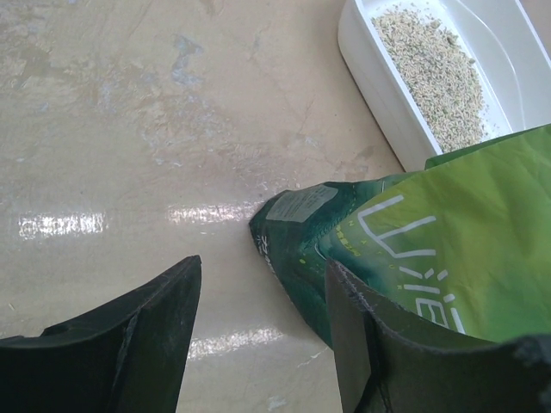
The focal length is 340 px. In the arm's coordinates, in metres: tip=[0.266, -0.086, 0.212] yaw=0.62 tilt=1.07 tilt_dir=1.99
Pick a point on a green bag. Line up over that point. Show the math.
Green bag: pixel (448, 238)
Going straight down, the gripper lands at: (201, 270)
Offset right in the image: about 0.093 m
Offset up in the image: about 0.013 m
Image right, in the arm's axes = (cos(yaw), sin(yaw)) = (cos(0.62), sin(0.62)) = (0.814, 0.581)
Image up, in the arm's axes = (-sin(yaw), cos(yaw)) = (-0.581, 0.814)
Move = offset right * image right + offset up * image up = 0.093 * (0.814, 0.581) + 0.013 * (-0.581, 0.814) = (0.068, 0.065) m
Goal = tip + move = (0.266, -0.086) + (0.068, 0.065) = (0.334, -0.021) m
Length of the move = sqrt(0.068^2 + 0.065^2) = 0.094 m
Lined up to begin with (within 0.02 m)? 0.094 >= 0.02, so no
